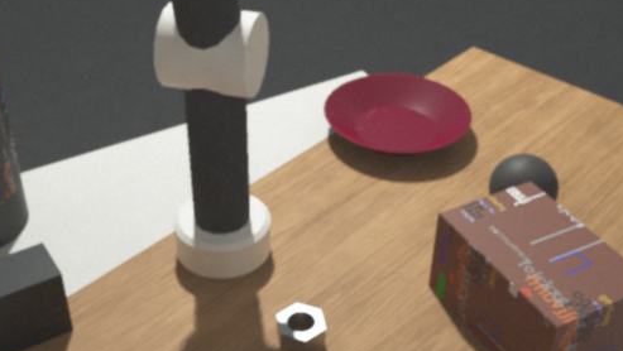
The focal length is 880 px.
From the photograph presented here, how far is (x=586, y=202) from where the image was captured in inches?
30.28

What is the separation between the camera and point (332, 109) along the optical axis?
84.8 cm

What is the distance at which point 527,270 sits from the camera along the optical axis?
589mm

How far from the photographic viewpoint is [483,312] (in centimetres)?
62.0

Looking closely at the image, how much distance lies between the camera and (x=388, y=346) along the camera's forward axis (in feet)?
2.07

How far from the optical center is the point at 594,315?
56.2cm

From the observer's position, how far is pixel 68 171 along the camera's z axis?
793mm

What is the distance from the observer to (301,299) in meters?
0.67
